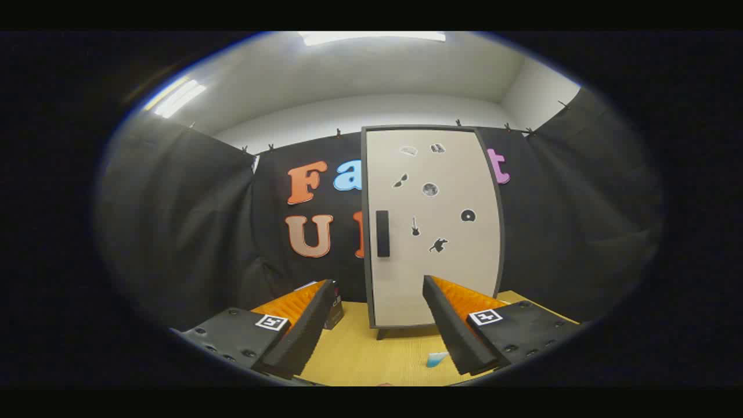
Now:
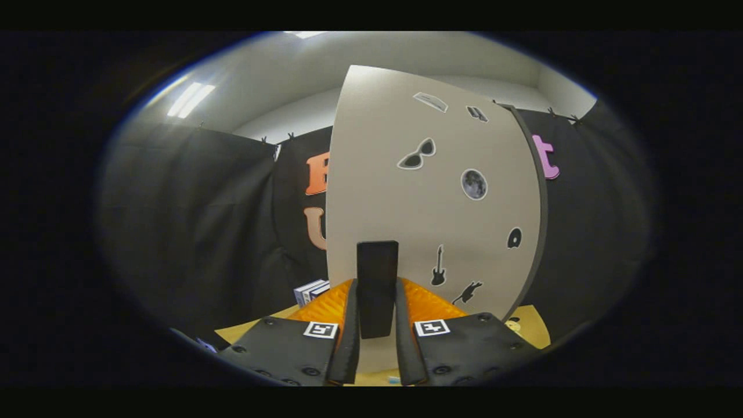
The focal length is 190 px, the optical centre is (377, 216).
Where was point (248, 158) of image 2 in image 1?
[230, 165]
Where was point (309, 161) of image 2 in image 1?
[290, 172]
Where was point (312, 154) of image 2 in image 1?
[294, 166]
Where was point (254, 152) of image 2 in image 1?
[235, 161]
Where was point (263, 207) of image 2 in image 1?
[243, 216]
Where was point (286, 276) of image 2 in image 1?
[268, 286]
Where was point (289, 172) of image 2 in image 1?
[268, 183]
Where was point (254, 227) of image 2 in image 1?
[235, 236]
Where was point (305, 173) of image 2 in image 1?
[286, 184]
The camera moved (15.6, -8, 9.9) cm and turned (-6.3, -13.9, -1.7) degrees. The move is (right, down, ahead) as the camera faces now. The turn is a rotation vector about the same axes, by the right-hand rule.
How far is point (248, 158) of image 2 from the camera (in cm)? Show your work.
Match in image 1: (230, 165)
Lens distortion: too large to triangulate
Estimated depth ≈ 105.7 cm
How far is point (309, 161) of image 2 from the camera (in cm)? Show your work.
Match in image 1: (290, 172)
Lens distortion: too large to triangulate
Estimated depth ≈ 115.2 cm
